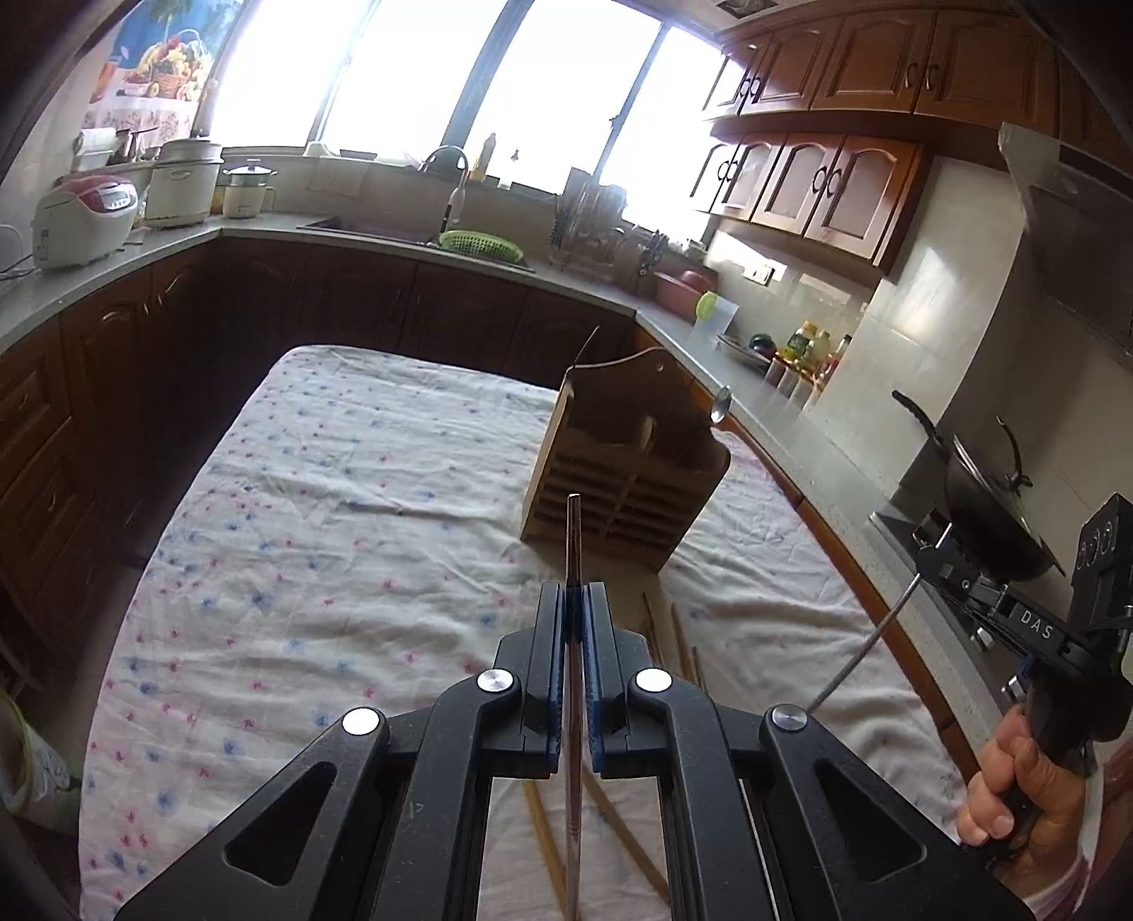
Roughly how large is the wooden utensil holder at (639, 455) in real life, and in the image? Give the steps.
Physical size ≈ 19.1 cm
Opposite edges: (603, 554), (667, 352)
Apparent size = √((667 − 603)² + (554 − 352)²) = 212 px
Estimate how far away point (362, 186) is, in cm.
127.4
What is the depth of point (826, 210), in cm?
90.6
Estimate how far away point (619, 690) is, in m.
0.071
